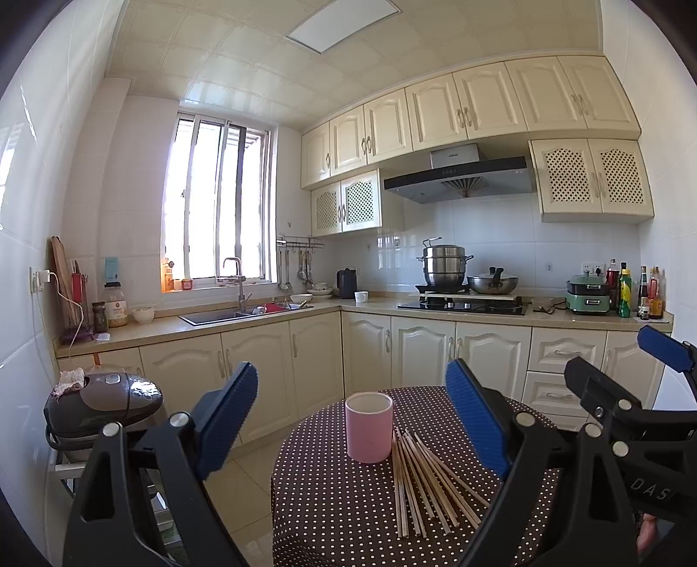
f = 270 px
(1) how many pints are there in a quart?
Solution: there are two pints in a quart.
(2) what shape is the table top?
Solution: the table top looks round.
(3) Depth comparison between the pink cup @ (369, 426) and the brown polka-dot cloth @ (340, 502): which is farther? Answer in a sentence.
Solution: In this photo, of the pink cup @ (369, 426) and the brown polka-dot cloth @ (340, 502), the more distant one is the pink cup.
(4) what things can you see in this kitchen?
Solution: there's a table with a cup and some thin sticks on it, plus cabinets, a sink, a stove with pots, a range hood, a window and some bottles.
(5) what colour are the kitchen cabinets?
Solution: cream or off-white
